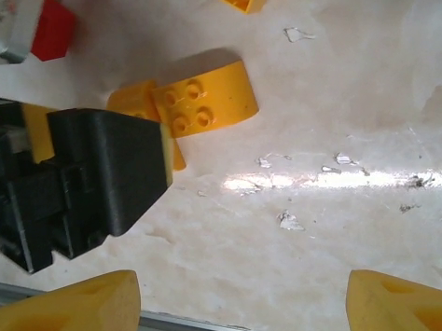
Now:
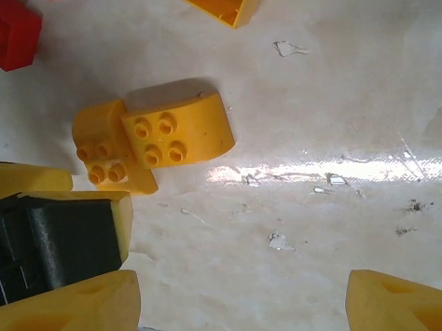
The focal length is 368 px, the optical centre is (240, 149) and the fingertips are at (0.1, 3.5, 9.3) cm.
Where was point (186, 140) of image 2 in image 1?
[213, 105]
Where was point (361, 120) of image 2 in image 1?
[364, 100]
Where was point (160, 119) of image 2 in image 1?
[188, 85]
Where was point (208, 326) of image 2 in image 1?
[221, 310]
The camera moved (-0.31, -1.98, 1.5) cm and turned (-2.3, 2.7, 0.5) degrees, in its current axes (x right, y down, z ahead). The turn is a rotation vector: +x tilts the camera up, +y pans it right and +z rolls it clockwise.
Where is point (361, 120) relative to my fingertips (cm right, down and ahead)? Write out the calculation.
Match in image 1: (364, 100)
Lens distortion: small
Corrected for the turn = (364, 100) rotated by (2.3, -2.7, -0.5) degrees = (345, 85)
Disparity in y = 85 - 120 = -35 px
Pixels from centre = 85 - 149 = -64 px
Depth = (focal length × move down - pixels from centre × move ahead) / disparity = (368 × (-1.98) - (-64) × 1.5) / (-35) = (-728.64 - (-96)) / (-35) = -632.64 / (-35) = 18.1 cm
Right of the camera = (x - centre x) × depth / focal length = (361 - 240) × 18.1 / 368 = 6.0 cm
Down from the camera = (y - centre y) × depth / focal length = (120 - 149) × 18.1 / 368 = -1.4 cm
Offset = (right, down, depth) - fingertips = (6.0, -1.4, 18.1) - (0.1, 3.5, 9.3) = (5.9, -4.9, 8.8) cm
Is that point where the fingertips would close? no
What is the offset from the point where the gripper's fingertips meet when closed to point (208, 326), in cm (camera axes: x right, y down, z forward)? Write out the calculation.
Match in image 1: (221, 310)
Lens distortion: small
Corrected for the turn = (221, 310) rotated by (2.3, -2.7, -0.5) degrees = (205, 293)
Disparity in y = 293 - 326 = -33 px
Pixels from centre = 293 - 149 = 144 px
Depth = (focal length × move down - pixels from centre × move ahead) / disparity = (368 × (-1.98) - 144 × 1.5) / (-33) = (-728.64 - 216) / (-33) = -944.64 / (-33) = 28.6 cm
Right of the camera = (x - centre x) × depth / focal length = (208 - 240) × 28.6 / 368 = -2.5 cm
Down from the camera = (y - centre y) × depth / focal length = (326 - 149) × 28.6 / 368 = 13.8 cm
Offset = (right, down, depth) - fingertips = (-2.5, 13.8, 28.6) - (0.1, 3.5, 9.3) = (-2.6, 10.3, 19.3) cm
Is that point where the fingertips would close? no
